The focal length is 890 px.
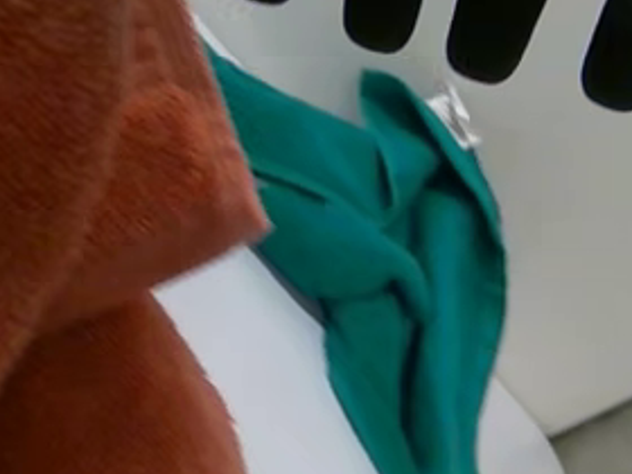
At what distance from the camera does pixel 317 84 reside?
2.241 ft

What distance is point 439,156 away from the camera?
64.7cm

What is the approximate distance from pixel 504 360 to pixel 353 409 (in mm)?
370

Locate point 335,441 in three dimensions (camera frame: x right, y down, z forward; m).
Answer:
(0.010, 0.111, 0.479)

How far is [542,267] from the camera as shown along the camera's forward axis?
780 millimetres

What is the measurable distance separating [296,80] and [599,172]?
25.3 centimetres

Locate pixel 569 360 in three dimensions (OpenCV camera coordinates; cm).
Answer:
(23.4, 11.5, 84.1)

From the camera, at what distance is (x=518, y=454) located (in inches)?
29.77

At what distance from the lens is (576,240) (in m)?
0.765

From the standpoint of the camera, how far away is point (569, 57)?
0.677 metres

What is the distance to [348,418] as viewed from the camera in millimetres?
503

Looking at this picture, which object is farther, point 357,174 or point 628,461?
point 628,461

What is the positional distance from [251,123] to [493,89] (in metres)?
0.247

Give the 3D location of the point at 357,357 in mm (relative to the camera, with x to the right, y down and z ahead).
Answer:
(24, 71, 520)

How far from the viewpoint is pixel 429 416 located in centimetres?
52.5

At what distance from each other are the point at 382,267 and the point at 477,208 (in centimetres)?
13.6

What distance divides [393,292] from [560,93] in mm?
246

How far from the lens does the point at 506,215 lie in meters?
0.750

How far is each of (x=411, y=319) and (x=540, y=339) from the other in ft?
1.011
